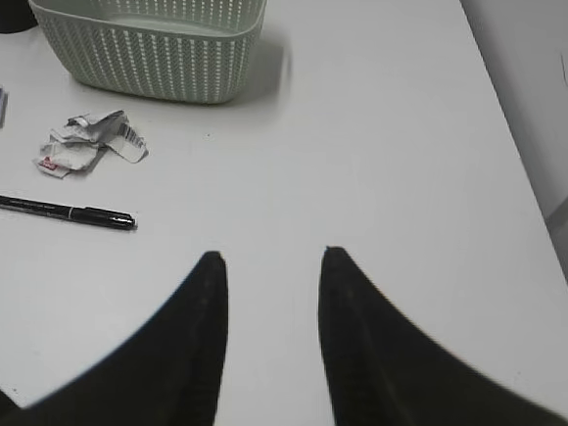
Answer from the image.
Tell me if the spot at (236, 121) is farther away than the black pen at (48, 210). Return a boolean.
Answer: true
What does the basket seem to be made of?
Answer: Plastic
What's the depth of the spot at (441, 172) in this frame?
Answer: Its depth is about 44.0 cm.
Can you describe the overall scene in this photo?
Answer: A gripper's two dark, blurry fingers reach in from the bottom over a mostly empty white table. On the left are a black pen and a crumpled piece of wrapper or paper, with a grey-green basket at the top. A few other dark items are only partly visible along the left edge.
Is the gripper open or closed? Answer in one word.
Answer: Open
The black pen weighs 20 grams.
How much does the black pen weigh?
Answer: 20 grams
